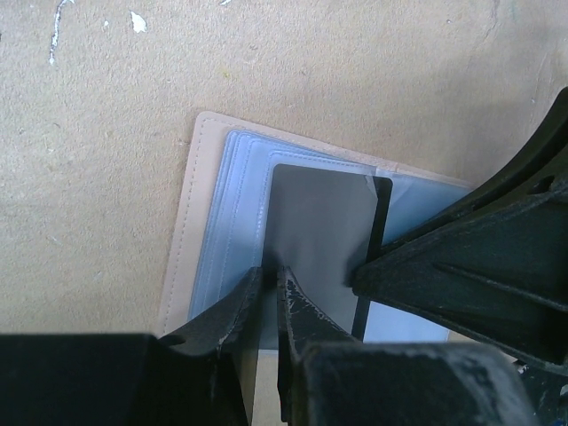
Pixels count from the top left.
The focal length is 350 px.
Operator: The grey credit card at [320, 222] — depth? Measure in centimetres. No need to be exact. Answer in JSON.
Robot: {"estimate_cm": 16}
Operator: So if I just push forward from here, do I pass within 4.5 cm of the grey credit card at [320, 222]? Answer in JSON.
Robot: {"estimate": true}
